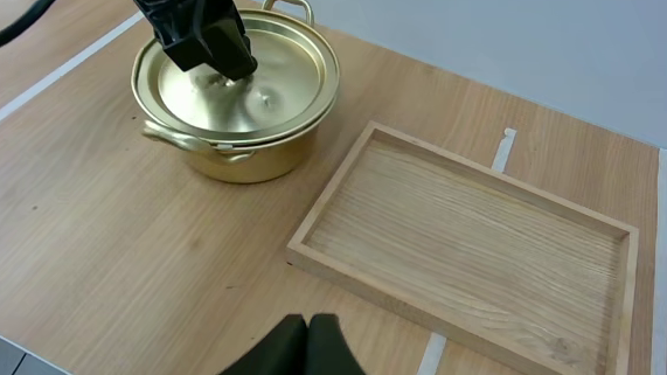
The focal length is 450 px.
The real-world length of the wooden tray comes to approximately 0.257 m.
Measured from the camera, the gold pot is 0.343 m away.
